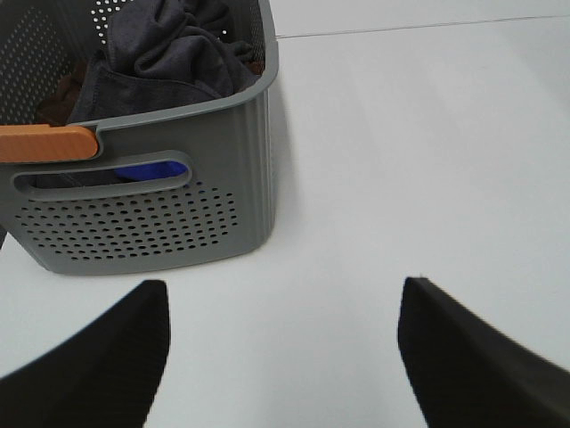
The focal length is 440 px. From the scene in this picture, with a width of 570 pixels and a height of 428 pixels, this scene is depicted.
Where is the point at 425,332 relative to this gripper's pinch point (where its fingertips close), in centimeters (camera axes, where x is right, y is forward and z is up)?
(3.3, -1.8, 0.0)

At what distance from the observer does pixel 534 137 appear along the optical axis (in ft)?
1.743

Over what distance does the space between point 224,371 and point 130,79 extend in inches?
10.75

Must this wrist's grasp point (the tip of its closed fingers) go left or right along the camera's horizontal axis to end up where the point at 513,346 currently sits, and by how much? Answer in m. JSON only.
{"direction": "right", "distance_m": 0.044}

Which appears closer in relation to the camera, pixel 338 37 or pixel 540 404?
pixel 540 404

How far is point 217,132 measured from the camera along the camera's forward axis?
299 millimetres

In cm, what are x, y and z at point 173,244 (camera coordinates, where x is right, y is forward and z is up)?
(-9.7, 38.7, -4.4)

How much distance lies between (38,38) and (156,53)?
143 mm

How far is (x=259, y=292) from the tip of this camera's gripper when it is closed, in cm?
28.9

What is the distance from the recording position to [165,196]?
13.18 inches

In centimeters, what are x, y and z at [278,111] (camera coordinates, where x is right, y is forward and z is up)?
(-0.7, 58.0, 11.0)

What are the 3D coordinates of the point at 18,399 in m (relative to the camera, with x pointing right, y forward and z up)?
(-0.039, 0.065, -0.030)

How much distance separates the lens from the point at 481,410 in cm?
7.8

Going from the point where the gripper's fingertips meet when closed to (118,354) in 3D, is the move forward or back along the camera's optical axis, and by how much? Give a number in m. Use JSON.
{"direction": "back", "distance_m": 0.035}

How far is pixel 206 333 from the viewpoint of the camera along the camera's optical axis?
379 mm

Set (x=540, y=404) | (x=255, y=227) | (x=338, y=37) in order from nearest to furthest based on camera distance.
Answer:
(x=540, y=404), (x=255, y=227), (x=338, y=37)

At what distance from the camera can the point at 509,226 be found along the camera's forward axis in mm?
446

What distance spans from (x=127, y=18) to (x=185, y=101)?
0.141 meters

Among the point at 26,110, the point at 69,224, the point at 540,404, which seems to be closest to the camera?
the point at 540,404

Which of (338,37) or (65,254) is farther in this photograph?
(338,37)

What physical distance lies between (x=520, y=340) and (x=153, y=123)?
1.102ft

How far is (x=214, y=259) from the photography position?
420mm

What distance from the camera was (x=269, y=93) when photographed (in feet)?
1.995

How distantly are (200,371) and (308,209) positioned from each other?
192 millimetres

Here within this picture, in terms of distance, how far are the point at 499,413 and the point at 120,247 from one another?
0.354 meters

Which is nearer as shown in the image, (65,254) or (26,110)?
(65,254)

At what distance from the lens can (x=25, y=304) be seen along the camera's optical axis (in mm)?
404
